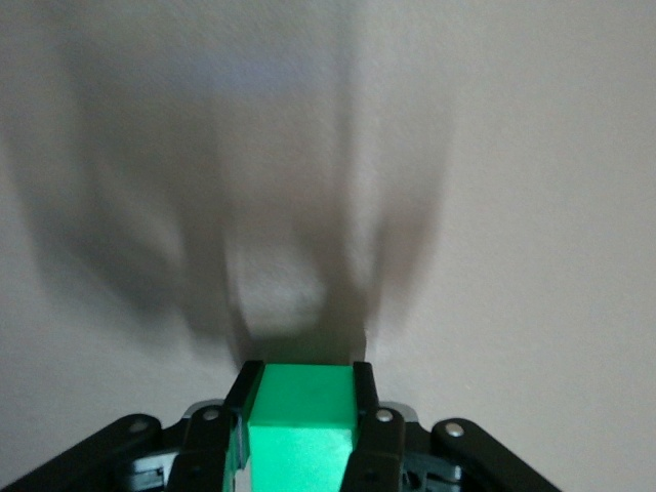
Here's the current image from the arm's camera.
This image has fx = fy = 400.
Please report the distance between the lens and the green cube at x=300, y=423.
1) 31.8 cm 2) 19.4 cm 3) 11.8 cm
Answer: 3
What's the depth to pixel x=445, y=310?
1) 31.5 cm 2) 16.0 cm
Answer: 2
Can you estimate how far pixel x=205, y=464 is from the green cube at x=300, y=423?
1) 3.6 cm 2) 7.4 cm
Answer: 1
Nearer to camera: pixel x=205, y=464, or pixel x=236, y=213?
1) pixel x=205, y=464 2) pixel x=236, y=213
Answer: 1
